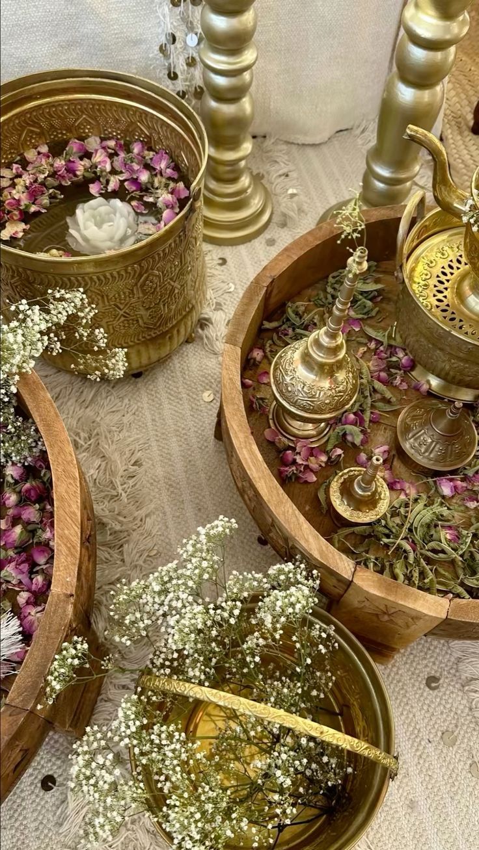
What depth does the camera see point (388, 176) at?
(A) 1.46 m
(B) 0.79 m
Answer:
A
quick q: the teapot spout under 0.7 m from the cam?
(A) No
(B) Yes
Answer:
A
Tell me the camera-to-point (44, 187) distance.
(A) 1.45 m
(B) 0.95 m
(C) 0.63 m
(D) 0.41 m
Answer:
A
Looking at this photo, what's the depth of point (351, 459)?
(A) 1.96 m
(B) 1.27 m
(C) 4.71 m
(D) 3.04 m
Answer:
B
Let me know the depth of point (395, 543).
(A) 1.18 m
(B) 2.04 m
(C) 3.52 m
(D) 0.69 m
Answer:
A
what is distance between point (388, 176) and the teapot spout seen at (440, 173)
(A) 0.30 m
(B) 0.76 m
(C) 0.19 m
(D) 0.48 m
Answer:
A
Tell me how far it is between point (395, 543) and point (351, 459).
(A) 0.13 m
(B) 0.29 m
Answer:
A
